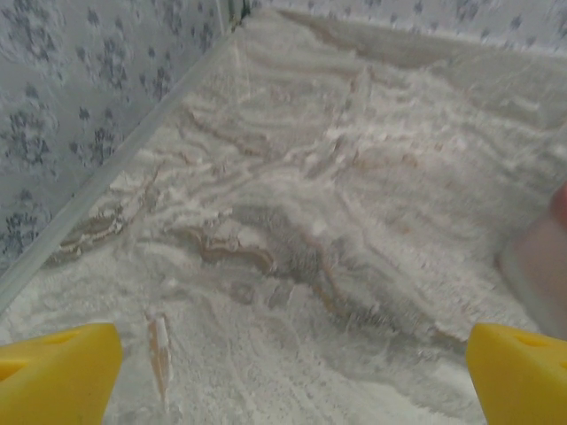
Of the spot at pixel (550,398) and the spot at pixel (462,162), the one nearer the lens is the spot at pixel (550,398).
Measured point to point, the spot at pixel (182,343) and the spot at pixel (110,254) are nine centimetres apart.
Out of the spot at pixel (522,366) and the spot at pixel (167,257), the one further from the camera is the spot at pixel (167,257).
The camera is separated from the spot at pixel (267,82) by thirty-eight centimetres.
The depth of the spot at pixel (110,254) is twenty-six centimetres.
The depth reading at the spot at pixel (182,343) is twenty-two centimetres.
